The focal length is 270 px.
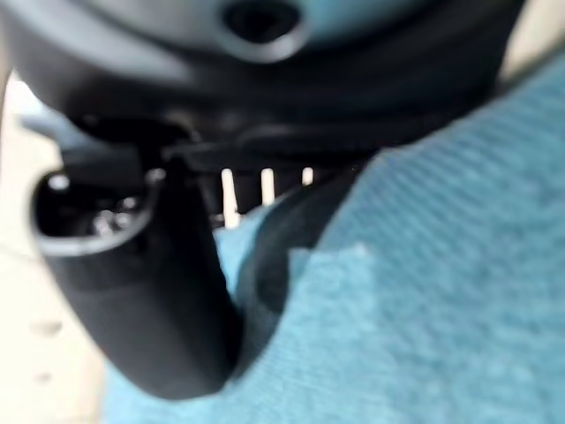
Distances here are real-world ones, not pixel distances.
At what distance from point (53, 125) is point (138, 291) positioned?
0.129 ft

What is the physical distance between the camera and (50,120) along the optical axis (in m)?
0.053

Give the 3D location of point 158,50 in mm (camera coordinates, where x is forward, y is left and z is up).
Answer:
(43, 20, 28)

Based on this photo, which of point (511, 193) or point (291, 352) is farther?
point (291, 352)

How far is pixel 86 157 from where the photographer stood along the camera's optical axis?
0.059m

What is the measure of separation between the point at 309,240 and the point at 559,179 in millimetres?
46

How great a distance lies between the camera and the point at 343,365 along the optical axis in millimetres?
61

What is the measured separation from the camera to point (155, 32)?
4.1 cm

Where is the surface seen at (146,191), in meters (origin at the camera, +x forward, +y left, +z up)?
(0.063, 0.032, 0.007)

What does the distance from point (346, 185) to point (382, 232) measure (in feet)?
0.053

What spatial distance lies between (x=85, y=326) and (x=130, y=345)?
0.041 ft

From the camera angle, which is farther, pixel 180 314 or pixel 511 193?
pixel 180 314

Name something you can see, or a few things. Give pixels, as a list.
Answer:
- cushion cloth (424, 291)

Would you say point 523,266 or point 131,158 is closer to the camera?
point 523,266

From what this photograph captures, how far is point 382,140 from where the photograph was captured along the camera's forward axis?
0.203 feet

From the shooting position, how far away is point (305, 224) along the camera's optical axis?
2.78 inches

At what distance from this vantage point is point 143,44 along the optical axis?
0.139ft

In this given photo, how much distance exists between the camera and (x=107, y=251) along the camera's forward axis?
56 millimetres
